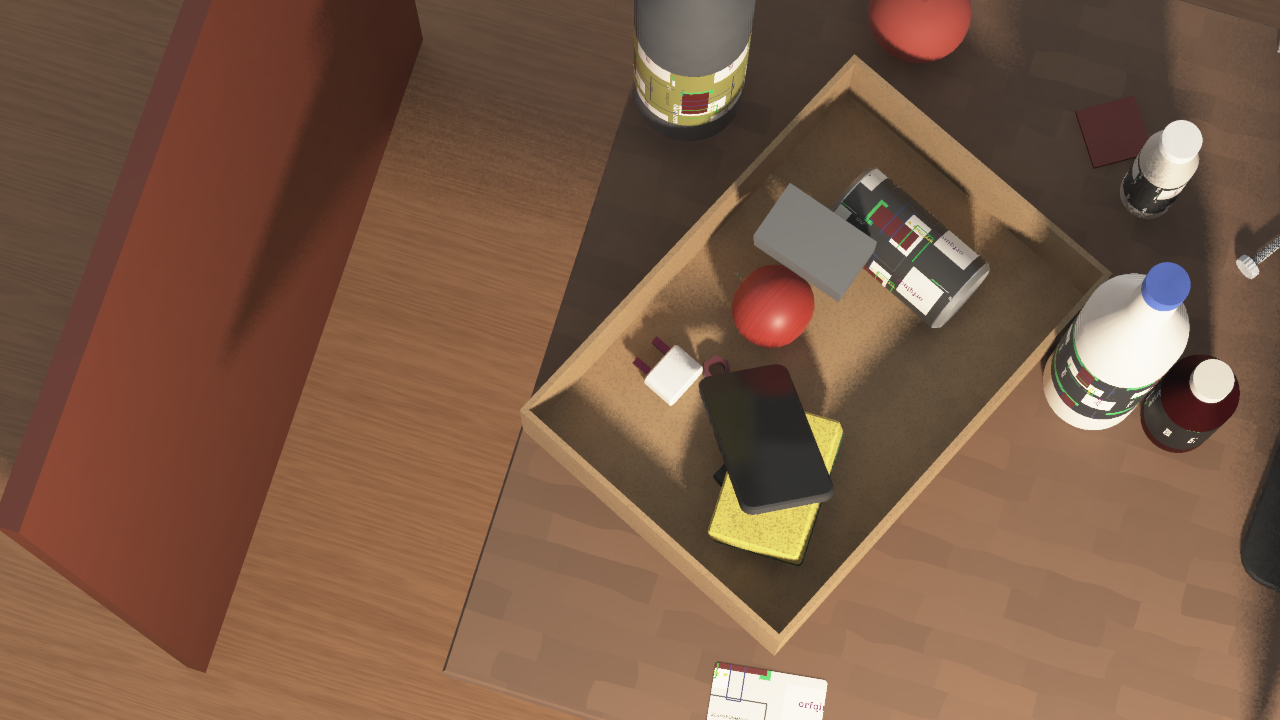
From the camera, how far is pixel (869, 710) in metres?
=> about 2.03 m
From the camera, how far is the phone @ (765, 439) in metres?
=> about 1.99 m
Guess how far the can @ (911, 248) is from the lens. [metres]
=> about 2.04 m
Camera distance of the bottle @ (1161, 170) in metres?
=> about 2.01 m
